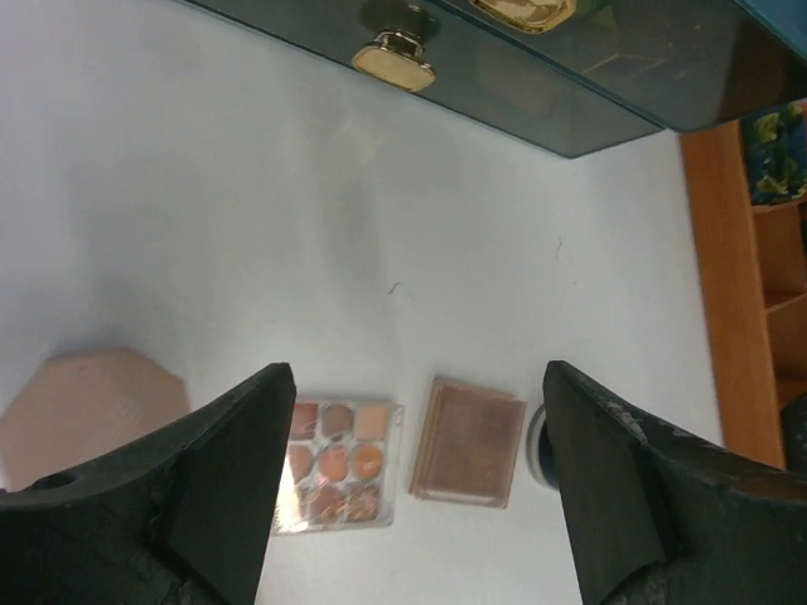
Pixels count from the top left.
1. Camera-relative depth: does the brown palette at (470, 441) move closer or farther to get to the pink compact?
Closer.
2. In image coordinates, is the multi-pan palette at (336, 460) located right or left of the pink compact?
Right.
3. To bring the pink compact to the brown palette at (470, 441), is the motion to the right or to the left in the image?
Right.
